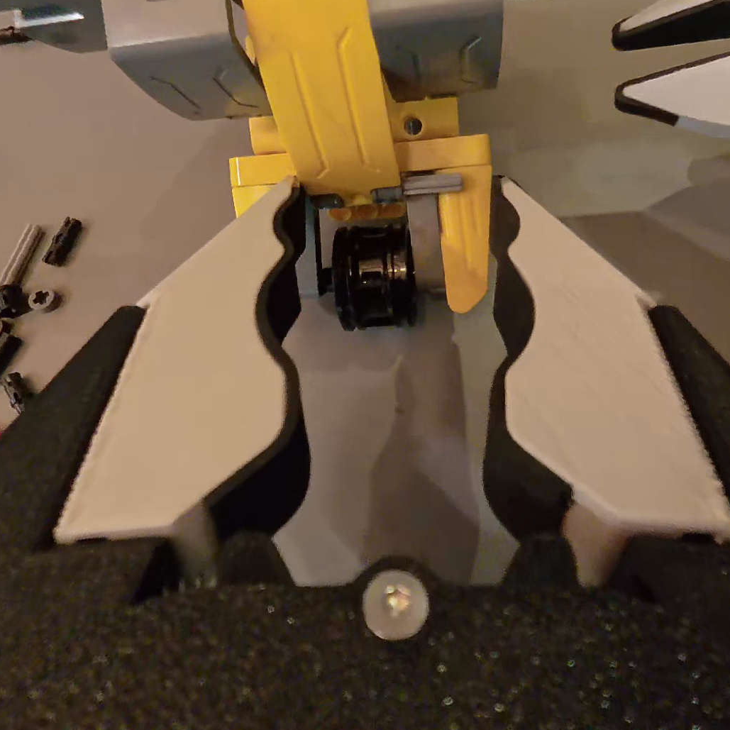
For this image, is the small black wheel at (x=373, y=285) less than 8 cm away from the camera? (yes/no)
no
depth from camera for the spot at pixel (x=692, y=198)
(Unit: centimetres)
18.7 cm from the camera.
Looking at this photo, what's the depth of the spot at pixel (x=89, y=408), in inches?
3.2 in or so.
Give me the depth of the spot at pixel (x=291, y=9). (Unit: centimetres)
Around 9.6 cm.
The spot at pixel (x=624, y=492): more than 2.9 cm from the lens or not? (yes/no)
yes
